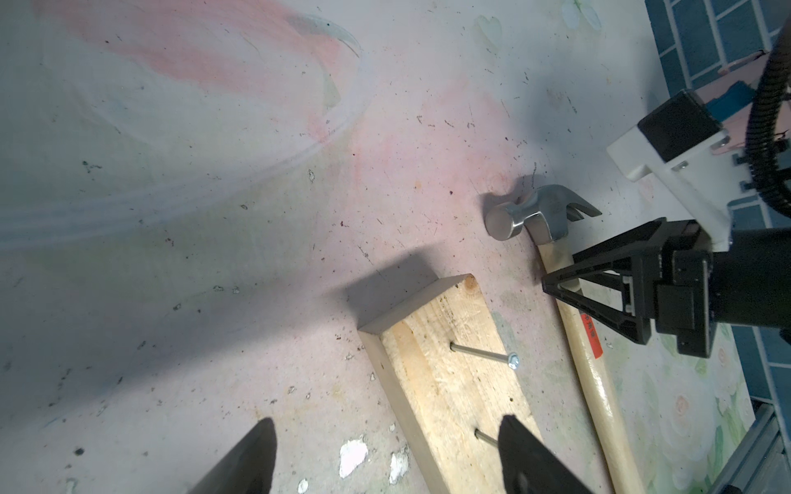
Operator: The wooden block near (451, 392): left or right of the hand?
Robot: right
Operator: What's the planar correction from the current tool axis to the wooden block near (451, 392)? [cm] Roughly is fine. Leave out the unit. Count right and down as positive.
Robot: (4, 5)
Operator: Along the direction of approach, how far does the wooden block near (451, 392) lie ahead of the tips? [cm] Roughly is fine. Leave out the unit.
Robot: 6
